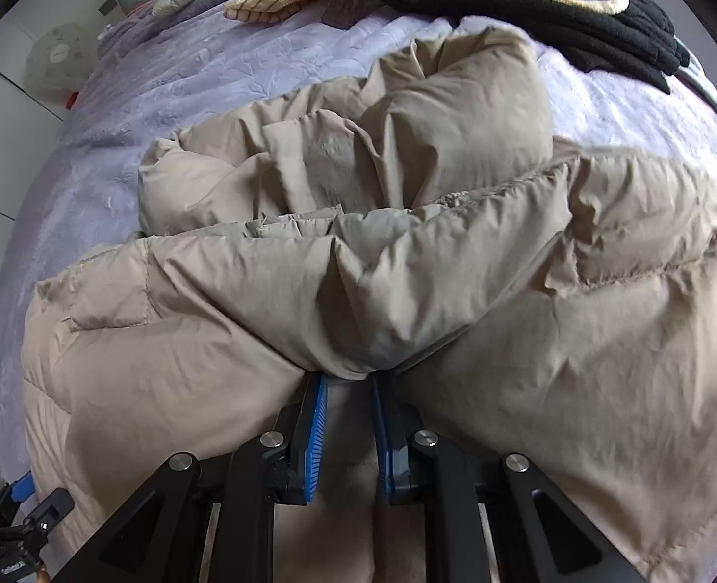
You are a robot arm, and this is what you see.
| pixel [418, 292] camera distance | 9.7 cm |
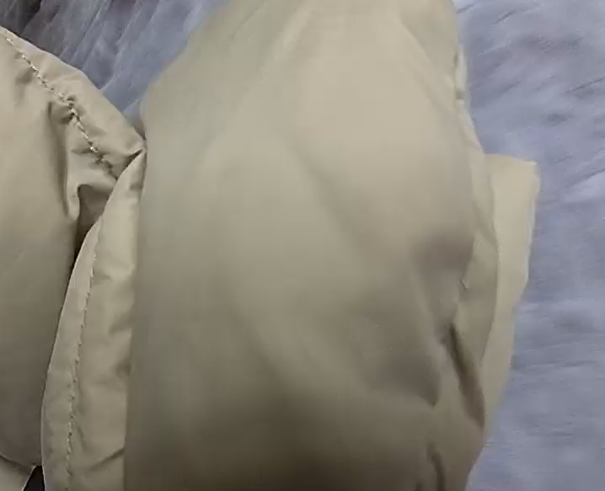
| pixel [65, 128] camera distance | 11.5 cm |
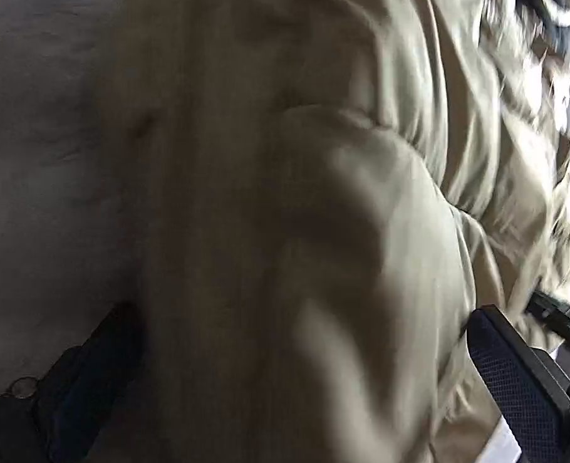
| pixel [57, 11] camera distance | 8.3 cm |
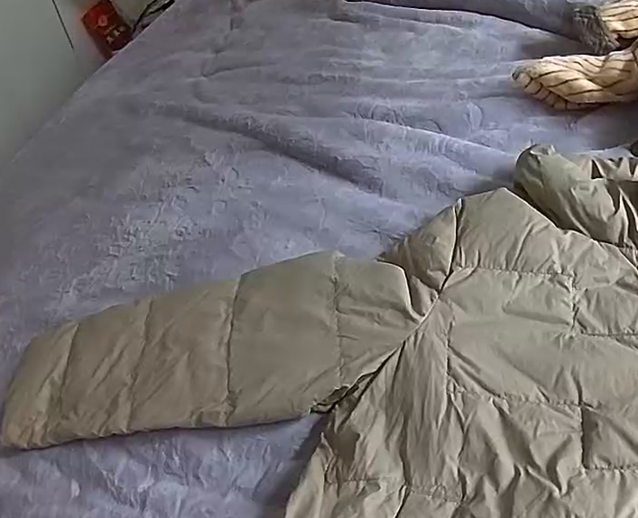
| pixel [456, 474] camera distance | 30.8 cm |
